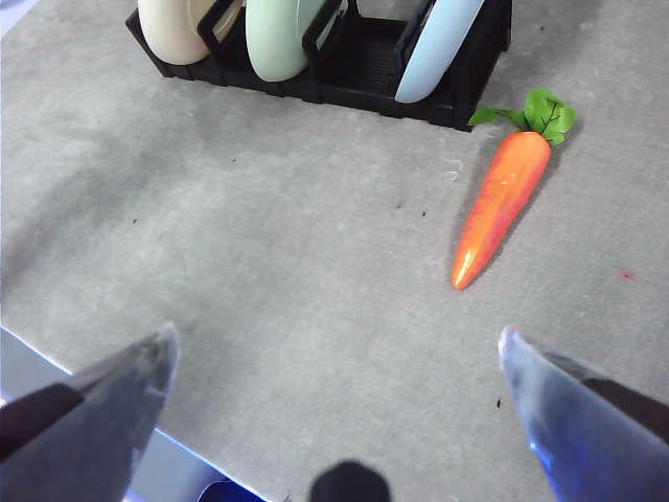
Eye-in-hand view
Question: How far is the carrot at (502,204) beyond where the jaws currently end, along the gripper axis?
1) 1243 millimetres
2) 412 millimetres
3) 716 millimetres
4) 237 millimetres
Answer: 4)

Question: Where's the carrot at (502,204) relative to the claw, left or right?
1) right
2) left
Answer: 1)

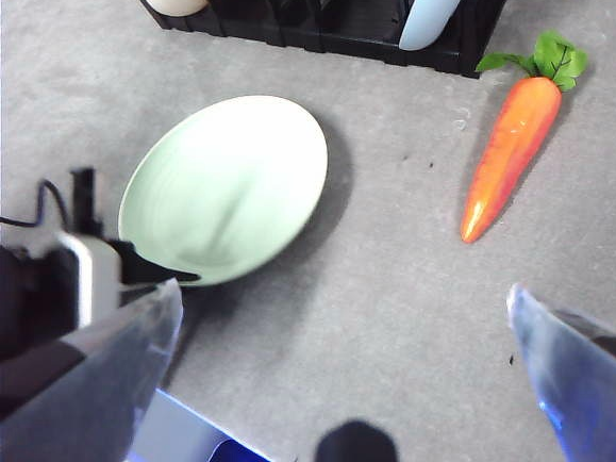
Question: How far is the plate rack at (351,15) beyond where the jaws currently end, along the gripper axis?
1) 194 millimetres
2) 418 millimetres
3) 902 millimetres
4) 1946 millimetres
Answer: 2)

